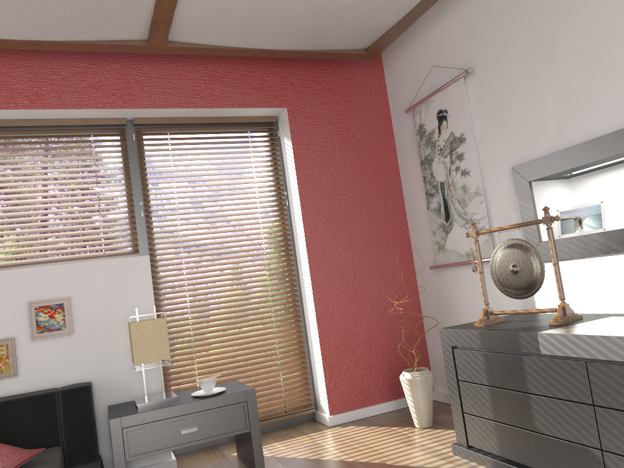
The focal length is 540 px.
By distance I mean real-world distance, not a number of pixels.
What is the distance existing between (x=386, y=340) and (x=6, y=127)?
2.71 metres

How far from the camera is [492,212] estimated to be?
3045 mm

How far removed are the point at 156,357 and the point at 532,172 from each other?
83.3 inches

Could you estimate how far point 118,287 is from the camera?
9.84 ft

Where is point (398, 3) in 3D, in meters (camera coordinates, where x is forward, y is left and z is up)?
(2.95, -0.47, 1.25)

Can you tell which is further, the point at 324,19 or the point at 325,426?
the point at 325,426

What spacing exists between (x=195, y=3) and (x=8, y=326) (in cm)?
190

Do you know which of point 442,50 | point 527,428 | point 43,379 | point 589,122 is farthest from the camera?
point 442,50

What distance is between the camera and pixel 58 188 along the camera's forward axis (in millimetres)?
3208

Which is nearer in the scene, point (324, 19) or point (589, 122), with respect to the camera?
point (589, 122)

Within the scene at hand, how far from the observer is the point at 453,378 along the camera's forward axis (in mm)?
2592

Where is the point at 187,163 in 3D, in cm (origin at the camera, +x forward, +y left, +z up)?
(358, 83, 47)

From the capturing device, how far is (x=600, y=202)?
8.47 feet

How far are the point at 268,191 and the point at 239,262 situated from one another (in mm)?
535

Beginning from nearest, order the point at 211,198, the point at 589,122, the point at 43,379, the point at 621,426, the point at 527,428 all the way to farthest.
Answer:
the point at 621,426 → the point at 527,428 → the point at 589,122 → the point at 43,379 → the point at 211,198

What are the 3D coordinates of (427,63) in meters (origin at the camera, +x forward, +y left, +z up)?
(3.47, -0.74, 1.10)

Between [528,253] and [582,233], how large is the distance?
1.40 feet

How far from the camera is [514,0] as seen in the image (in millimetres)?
2751

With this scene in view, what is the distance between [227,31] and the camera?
3.00 metres

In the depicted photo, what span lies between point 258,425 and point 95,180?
1.76 metres

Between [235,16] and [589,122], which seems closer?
[589,122]

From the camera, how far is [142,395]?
117 inches

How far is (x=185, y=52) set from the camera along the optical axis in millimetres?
3186
